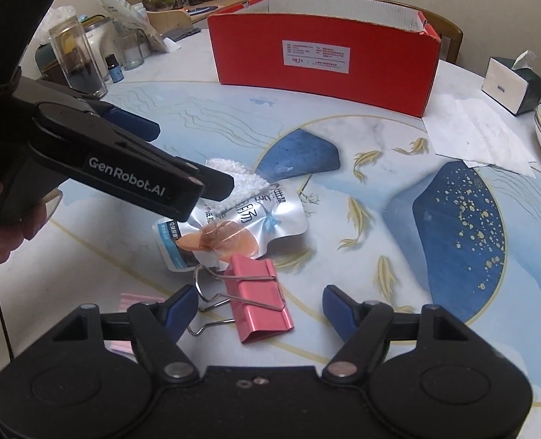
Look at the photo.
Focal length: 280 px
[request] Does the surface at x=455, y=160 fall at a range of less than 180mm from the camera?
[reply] no
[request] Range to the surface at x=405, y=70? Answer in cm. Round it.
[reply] roughly 25cm
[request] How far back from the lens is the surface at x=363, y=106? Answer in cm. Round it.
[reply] roughly 31cm
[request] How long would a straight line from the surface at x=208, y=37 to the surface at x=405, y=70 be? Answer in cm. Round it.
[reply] roughly 49cm
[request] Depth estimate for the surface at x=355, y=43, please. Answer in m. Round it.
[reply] roughly 0.25m
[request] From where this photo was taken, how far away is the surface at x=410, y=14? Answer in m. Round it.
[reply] roughly 0.32m
